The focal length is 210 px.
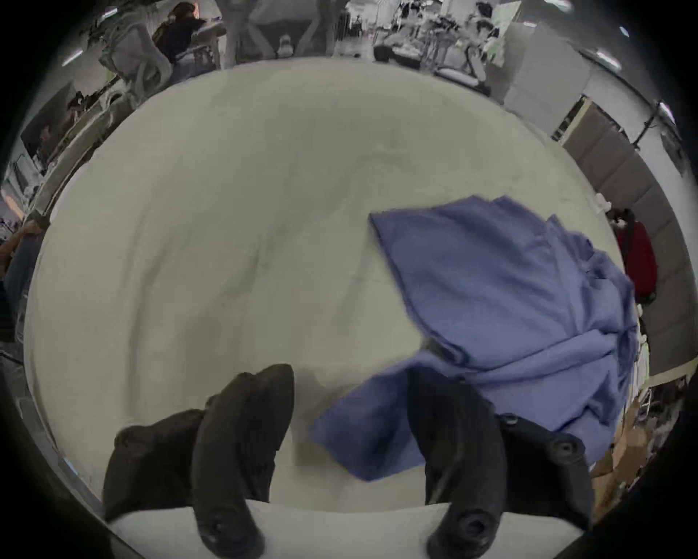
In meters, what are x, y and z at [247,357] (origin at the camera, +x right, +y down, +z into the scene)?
(-0.063, 0.047, 0.111)

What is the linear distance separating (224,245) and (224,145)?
157 millimetres

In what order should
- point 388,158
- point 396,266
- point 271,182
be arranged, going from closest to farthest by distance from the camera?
1. point 396,266
2. point 271,182
3. point 388,158

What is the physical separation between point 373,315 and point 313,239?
69 mm

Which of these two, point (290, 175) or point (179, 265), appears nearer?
point (179, 265)

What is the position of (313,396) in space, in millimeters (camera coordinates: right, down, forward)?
(-21, 68, 108)

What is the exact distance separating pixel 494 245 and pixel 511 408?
13.5 centimetres

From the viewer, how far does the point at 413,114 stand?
25.9 centimetres

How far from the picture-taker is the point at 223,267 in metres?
0.131

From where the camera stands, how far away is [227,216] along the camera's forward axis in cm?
14.8

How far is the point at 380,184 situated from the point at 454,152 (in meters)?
0.152

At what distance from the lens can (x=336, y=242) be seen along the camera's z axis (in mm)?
148

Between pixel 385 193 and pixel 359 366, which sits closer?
pixel 359 366

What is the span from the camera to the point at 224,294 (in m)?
0.124

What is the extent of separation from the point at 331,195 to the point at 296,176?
1.63 inches

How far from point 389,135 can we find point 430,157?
60 mm

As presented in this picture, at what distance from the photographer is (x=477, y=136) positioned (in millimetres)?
267

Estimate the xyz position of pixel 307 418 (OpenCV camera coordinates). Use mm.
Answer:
(-25, 82, 103)

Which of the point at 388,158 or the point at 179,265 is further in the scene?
the point at 388,158

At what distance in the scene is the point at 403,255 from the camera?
14.2cm

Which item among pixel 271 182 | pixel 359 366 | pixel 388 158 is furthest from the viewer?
pixel 388 158

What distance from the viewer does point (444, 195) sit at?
18.3 cm

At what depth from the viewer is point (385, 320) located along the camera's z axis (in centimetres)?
13.0
